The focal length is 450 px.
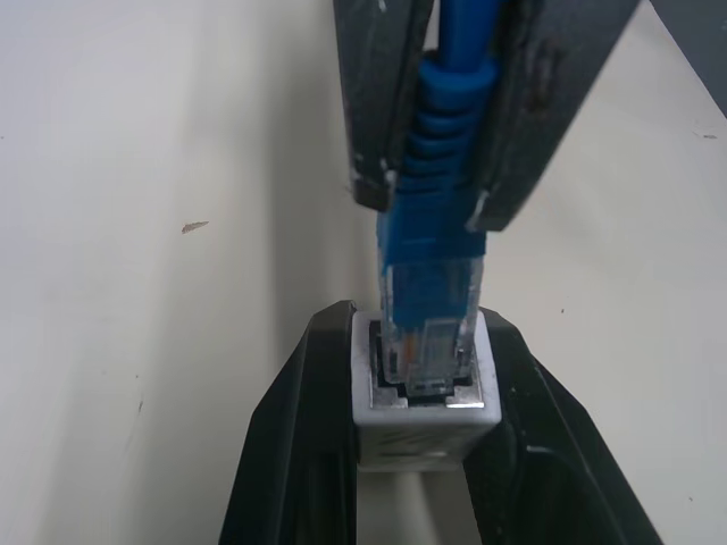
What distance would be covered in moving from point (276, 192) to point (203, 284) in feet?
0.116

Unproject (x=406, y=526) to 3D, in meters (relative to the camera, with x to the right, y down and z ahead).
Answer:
(0.008, 0.046, 0.082)

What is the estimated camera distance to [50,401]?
9.6 cm

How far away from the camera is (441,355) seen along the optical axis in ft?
0.204

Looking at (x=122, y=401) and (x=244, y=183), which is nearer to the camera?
(x=122, y=401)

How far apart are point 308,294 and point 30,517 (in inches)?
2.79

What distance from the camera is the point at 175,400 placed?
97 mm

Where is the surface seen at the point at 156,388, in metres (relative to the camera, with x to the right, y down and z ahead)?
(-0.046, 0.025, 0.098)

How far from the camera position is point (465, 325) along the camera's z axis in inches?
2.37

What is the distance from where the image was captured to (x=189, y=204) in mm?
127

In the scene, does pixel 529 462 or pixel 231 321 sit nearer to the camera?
pixel 529 462

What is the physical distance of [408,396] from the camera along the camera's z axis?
0.065 m

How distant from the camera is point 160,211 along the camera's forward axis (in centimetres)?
12.5

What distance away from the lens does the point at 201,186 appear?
131 mm

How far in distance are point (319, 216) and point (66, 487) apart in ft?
0.277

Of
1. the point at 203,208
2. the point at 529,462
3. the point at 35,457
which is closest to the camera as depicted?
the point at 529,462

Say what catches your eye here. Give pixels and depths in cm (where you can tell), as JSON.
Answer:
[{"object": "blue cable", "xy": [436, 183]}, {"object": "white coupler", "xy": [426, 441], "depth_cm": 6.9}]
